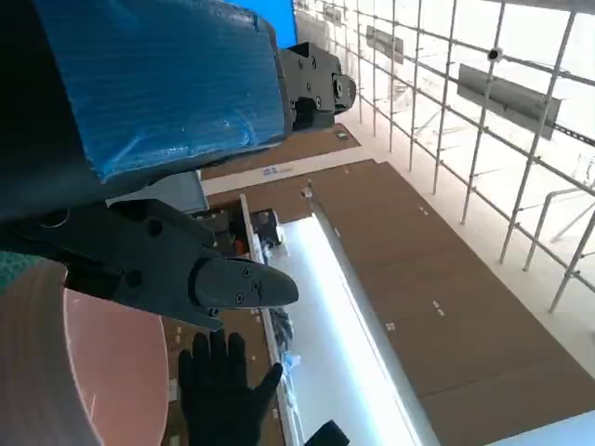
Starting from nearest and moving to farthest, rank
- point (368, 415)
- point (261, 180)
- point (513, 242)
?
point (368, 415) → point (513, 242) → point (261, 180)

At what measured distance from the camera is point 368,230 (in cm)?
288.6

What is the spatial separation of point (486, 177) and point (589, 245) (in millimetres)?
899

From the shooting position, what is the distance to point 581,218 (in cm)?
233.0

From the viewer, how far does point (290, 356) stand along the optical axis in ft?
7.568

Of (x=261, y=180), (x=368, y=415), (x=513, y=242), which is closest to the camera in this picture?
(x=368, y=415)

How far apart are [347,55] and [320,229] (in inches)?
103.03

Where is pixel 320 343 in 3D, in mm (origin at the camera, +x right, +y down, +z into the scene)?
(156, 766, 2364)

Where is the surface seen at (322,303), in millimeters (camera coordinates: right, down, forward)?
(184, 556, 2598)

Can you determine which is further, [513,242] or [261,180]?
[261,180]

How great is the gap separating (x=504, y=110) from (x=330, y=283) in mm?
1756

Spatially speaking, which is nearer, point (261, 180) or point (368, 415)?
point (368, 415)

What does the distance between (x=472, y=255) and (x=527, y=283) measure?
0.415m

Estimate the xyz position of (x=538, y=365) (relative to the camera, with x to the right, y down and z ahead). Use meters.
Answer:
(1.276, 0.739, 1.899)

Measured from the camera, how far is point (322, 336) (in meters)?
2.397

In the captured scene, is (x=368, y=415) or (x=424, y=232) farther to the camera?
(x=424, y=232)

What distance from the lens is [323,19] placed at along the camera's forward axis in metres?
4.743

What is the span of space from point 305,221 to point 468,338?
166.5cm

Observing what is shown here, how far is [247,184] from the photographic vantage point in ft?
12.522

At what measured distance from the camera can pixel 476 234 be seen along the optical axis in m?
2.905

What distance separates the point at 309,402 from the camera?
208.5 centimetres

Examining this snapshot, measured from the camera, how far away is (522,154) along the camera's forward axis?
2.551 metres

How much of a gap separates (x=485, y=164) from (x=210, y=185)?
2.645 meters
